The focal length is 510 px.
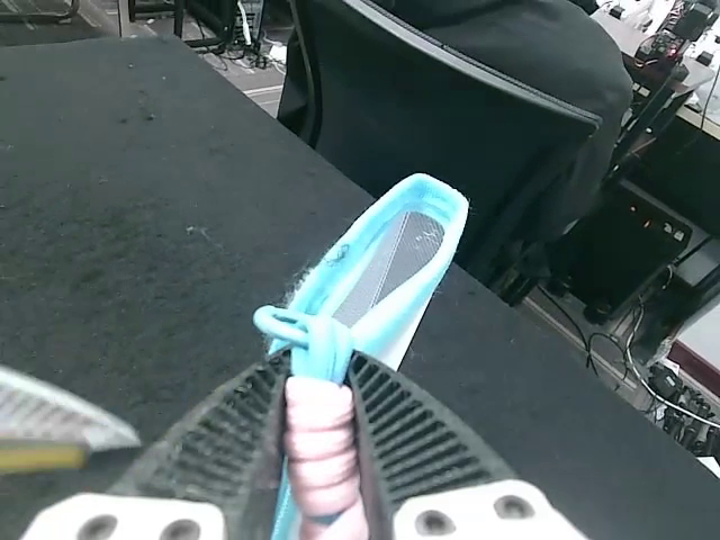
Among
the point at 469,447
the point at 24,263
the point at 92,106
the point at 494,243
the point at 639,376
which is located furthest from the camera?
the point at 639,376

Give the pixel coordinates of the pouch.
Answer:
(394, 253)

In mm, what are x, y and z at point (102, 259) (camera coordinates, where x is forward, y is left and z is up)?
(393, 206, 9)

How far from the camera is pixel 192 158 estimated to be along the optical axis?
1.665 feet

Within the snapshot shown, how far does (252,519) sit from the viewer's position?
3.30 inches

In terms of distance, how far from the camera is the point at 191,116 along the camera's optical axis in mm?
553

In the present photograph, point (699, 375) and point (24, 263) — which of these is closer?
point (24, 263)

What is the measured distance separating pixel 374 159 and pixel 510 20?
0.254 metres

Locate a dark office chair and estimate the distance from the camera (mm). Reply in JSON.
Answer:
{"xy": [450, 113], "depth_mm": 633}

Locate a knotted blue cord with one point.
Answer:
(295, 329)

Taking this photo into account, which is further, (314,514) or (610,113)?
(610,113)

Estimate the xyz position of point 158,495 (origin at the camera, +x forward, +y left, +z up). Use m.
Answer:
(0.079, 0.033, -0.035)

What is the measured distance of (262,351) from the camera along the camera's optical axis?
1.246 feet

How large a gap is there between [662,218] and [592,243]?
20.6 cm

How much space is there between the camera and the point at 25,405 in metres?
0.160

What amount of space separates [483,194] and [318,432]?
620mm

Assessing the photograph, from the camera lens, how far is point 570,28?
23.44 inches

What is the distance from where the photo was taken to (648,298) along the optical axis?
1615mm

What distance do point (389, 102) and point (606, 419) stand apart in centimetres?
46.2

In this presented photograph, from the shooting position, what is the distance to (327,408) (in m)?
0.110
